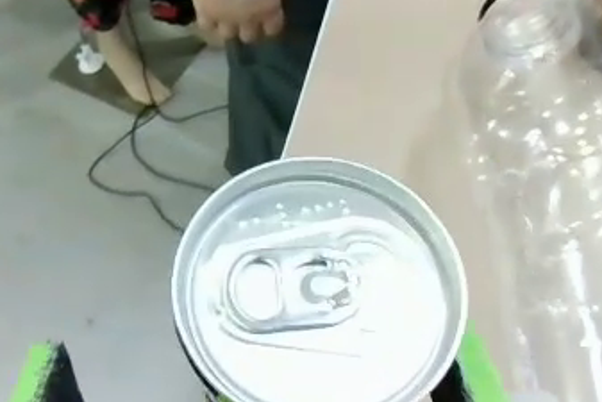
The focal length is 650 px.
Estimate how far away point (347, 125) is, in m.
0.259
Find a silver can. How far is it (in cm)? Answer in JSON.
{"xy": [320, 290], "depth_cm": 10.9}
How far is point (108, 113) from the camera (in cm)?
138.3
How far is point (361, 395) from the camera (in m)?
0.100
